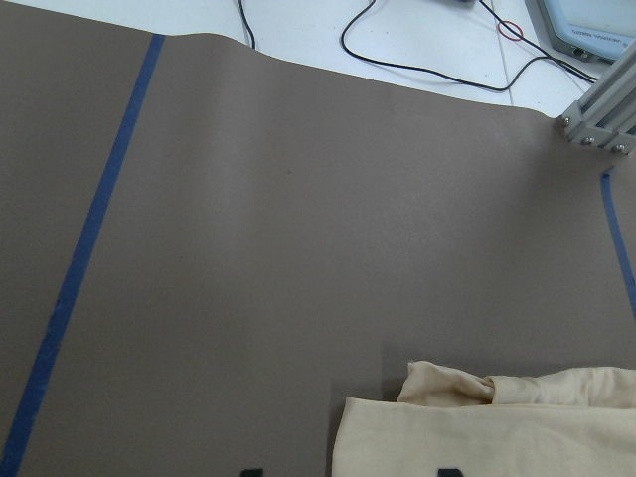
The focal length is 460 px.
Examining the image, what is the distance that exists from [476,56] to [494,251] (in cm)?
40.0

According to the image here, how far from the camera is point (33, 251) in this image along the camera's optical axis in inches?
10.85

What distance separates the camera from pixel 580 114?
1.335 feet

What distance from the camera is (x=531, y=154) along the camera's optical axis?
1.341 ft

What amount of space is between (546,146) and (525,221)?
0.092 meters

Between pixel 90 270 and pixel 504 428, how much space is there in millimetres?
271

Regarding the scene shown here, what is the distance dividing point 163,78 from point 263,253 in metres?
0.168

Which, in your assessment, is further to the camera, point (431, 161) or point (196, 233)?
point (431, 161)

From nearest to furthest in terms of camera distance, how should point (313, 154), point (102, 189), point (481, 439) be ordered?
point (481, 439)
point (102, 189)
point (313, 154)

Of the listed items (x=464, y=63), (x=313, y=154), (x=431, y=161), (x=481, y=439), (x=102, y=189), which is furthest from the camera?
(x=464, y=63)

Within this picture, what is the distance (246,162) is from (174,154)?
51 millimetres

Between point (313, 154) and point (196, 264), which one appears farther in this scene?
point (313, 154)

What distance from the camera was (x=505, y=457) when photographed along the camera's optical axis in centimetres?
27.8

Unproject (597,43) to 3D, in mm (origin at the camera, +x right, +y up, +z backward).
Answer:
(407, 289, -670)

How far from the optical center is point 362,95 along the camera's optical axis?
398mm

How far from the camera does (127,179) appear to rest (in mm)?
312

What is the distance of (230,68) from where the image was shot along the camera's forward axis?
37.9 centimetres

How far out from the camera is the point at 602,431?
0.982 feet

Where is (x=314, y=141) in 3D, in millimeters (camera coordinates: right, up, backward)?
(-3, 78, -363)

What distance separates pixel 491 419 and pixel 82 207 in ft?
0.953

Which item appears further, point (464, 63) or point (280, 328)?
point (464, 63)

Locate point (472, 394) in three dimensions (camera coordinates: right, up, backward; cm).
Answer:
(9.8, -9.7, -29.4)

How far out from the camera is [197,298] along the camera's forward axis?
284 mm
